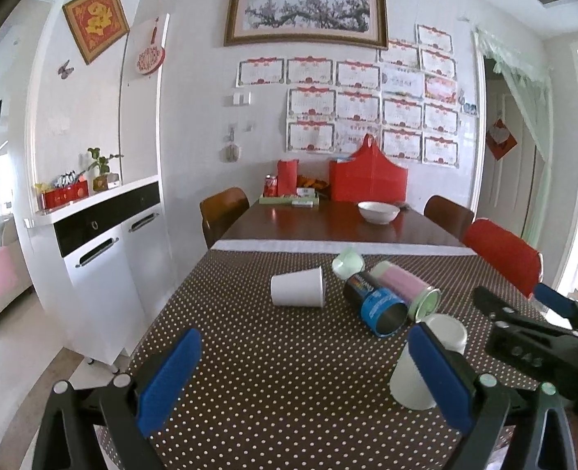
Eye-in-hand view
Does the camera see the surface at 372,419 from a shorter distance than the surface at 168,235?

yes

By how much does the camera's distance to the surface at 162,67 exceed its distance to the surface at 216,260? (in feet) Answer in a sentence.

The surface at 162,67 is farther from the camera than the surface at 216,260 by 2.2 feet.

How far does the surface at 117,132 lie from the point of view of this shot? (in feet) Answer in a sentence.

Along the camera's viewing axis, the surface at 117,132 is 4.7 feet out.

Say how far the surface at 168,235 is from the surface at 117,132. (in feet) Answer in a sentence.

The vector from the surface at 168,235 to the surface at 117,132 has a length of 2.9 feet.

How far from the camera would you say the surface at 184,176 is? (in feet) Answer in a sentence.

The camera is separated from the surface at 184,176 by 5.0 feet.

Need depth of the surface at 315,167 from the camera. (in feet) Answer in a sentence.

The depth of the surface at 315,167 is 4.8 feet.

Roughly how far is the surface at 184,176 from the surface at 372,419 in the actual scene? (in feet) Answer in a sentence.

The actual distance between the surface at 184,176 and the surface at 372,419 is close to 5.4 feet.

